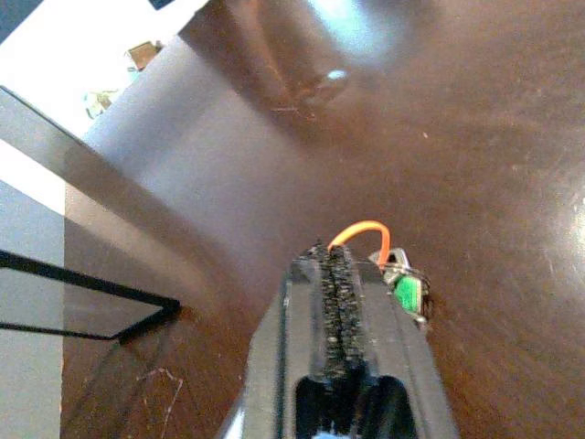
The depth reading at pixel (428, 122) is 7.0 inches.
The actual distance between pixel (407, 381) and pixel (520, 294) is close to 2.8 inches.
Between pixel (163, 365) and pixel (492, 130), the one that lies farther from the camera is pixel (163, 365).
